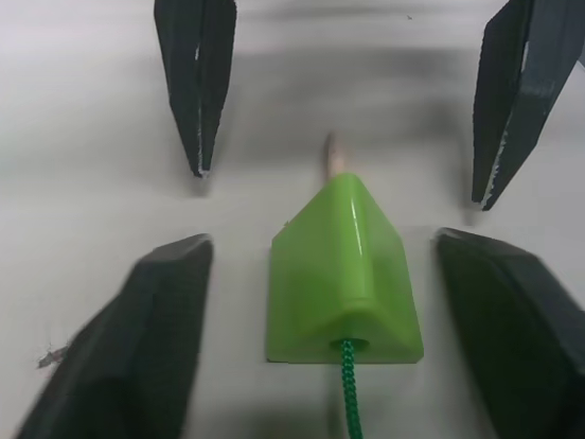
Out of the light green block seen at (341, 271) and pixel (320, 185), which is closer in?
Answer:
the light green block seen at (341, 271)
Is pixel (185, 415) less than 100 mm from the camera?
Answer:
yes
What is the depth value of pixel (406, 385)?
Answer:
approx. 86 mm
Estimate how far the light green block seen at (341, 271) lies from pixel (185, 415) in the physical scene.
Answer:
approx. 41 mm
